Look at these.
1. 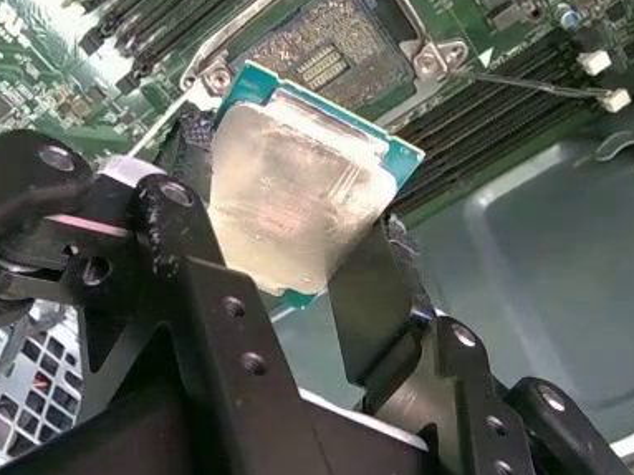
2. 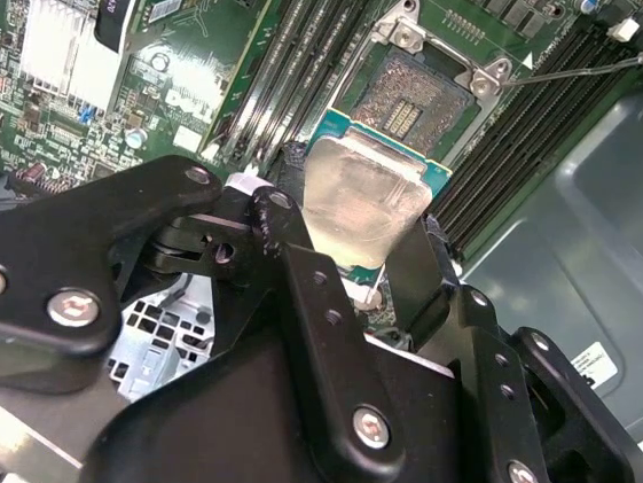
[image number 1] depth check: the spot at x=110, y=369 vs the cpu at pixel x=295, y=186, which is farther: Of the spot at x=110, y=369 and the cpu at pixel x=295, y=186, the one sitting further away is the cpu at pixel x=295, y=186.
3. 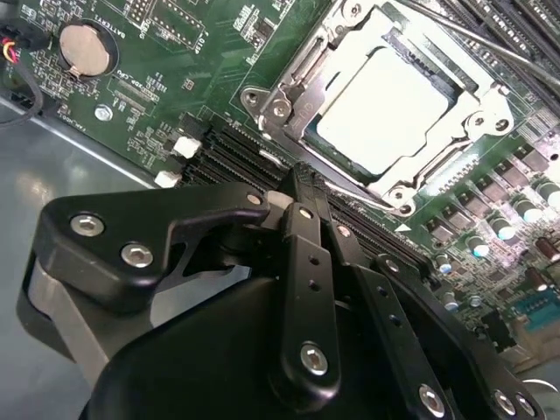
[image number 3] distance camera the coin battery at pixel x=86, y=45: The camera is separated from the coin battery at pixel x=86, y=45 by 5.4 inches.
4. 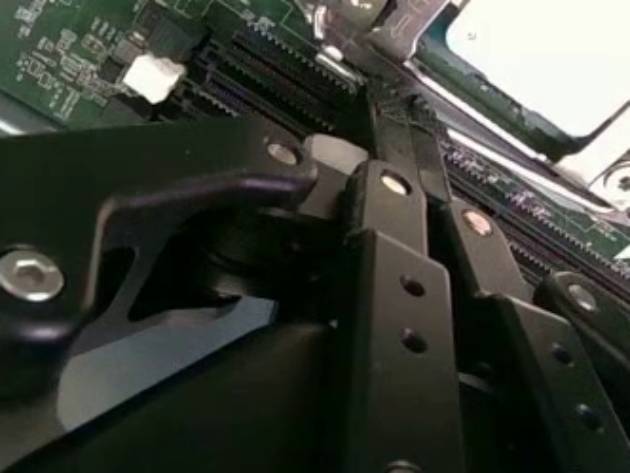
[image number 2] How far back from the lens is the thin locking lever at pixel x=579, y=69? By my estimate, the thin locking lever at pixel x=579, y=69 is 8.6 inches from the camera.
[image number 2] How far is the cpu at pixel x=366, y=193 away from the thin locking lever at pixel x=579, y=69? The cpu at pixel x=366, y=193 and the thin locking lever at pixel x=579, y=69 sit about 6.0 inches from each other.
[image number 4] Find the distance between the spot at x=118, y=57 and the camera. Seen from the camera, the spot at x=118, y=57 lies at a depth of 6.1 inches.
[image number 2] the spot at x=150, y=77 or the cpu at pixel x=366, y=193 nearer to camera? Comparing how far the spot at x=150, y=77 and the cpu at pixel x=366, y=193 are from the camera, the nearer is the cpu at pixel x=366, y=193.
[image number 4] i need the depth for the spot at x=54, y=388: The spot at x=54, y=388 has a depth from the camera of 2.9 inches.
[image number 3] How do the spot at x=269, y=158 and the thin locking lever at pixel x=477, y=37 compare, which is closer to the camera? Weighing the spot at x=269, y=158 against the thin locking lever at pixel x=477, y=37 for camera distance, the nearer is the thin locking lever at pixel x=477, y=37.
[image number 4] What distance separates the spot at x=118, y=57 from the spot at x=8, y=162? The spot at x=118, y=57 and the spot at x=8, y=162 sit about 3.1 inches from each other.
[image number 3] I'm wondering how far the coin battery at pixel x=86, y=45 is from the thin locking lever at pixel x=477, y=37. Measured point to point, the thin locking lever at pixel x=477, y=37 and the coin battery at pixel x=86, y=45 are 6.0 inches apart.
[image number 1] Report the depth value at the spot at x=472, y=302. Looking through the camera, the spot at x=472, y=302 is about 10.5 inches away.
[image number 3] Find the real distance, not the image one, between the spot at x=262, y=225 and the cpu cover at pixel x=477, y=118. The distance separating the spot at x=262, y=225 and the cpu cover at pixel x=477, y=118 is roughly 4.0 inches.
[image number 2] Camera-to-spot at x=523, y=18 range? Relative to the camera, the spot at x=523, y=18 sits at a depth of 8.2 inches.
